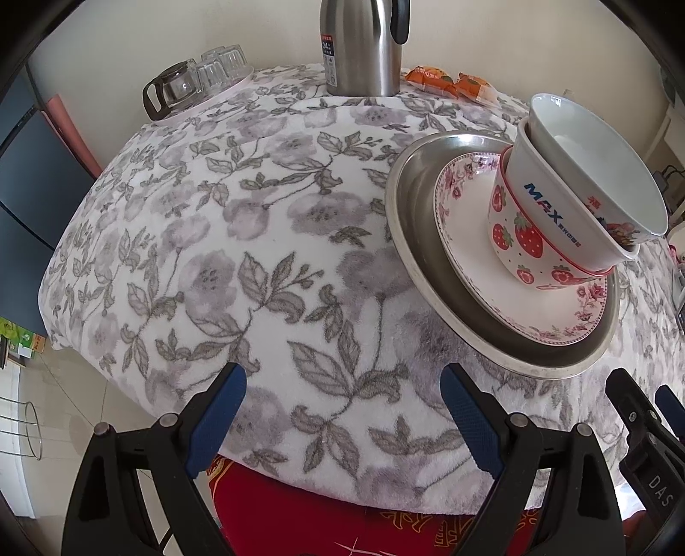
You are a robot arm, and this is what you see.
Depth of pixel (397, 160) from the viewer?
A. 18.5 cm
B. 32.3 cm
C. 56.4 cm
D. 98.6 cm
A. 18.5 cm
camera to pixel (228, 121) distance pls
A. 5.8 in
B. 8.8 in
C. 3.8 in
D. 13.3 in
D. 13.3 in
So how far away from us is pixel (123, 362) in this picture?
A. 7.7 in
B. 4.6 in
A. 7.7 in
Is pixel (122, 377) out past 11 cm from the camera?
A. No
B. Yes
B. Yes
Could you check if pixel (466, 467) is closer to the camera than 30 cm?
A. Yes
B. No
A. Yes
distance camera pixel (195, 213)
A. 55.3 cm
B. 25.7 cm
B. 25.7 cm
